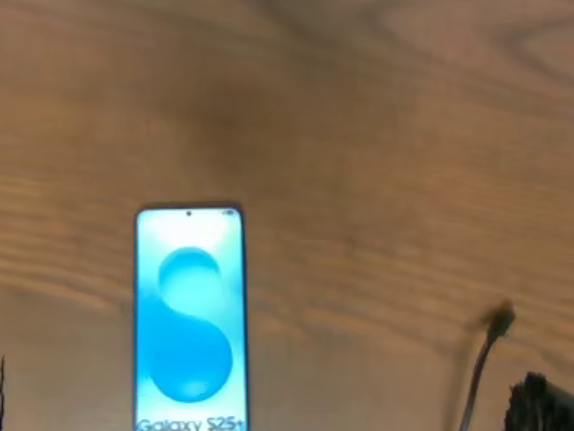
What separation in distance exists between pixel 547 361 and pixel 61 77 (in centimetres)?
40.5

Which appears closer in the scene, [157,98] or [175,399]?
[175,399]

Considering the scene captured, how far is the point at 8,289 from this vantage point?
347mm

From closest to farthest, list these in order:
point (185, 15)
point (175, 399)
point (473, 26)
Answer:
point (175, 399)
point (185, 15)
point (473, 26)

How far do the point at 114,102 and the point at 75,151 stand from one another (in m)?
0.05

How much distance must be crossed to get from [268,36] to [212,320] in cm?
21.5

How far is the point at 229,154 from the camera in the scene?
0.38 metres

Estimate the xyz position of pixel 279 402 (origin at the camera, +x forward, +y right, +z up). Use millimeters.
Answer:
(357, -6, -126)

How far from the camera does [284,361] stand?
0.36 metres

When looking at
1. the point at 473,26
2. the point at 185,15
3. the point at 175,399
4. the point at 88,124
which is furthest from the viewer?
the point at 473,26

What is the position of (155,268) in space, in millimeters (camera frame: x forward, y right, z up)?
(354, -90, -36)

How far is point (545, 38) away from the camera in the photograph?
43.2 cm

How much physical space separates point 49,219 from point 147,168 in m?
0.08

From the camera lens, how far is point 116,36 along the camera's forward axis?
0.39 m

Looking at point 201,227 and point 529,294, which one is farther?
point 529,294

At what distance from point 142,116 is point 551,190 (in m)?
0.31

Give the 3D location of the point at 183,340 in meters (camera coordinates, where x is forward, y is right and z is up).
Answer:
(0.349, -0.070, -0.083)

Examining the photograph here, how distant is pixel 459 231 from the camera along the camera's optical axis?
0.39 m

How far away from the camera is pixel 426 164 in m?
0.40

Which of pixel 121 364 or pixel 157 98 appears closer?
pixel 121 364

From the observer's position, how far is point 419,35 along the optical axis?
1.375 ft

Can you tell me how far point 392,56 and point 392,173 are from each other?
9.3 cm

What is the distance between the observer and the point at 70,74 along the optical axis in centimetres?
38.0
